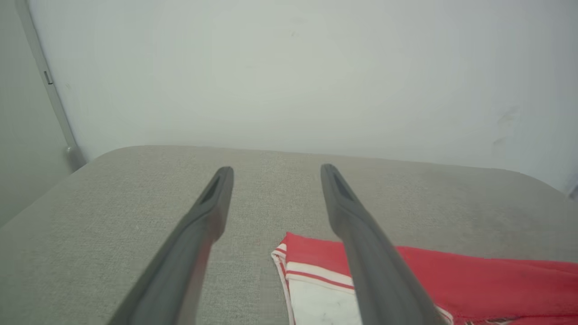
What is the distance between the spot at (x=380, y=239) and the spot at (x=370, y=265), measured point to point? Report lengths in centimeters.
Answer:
1
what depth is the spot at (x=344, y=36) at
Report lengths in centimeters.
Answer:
58
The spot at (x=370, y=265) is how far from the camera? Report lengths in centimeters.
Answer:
6
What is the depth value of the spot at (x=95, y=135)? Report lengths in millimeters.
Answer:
708
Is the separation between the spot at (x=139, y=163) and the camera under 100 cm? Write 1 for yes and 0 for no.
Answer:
1
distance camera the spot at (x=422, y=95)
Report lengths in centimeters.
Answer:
65
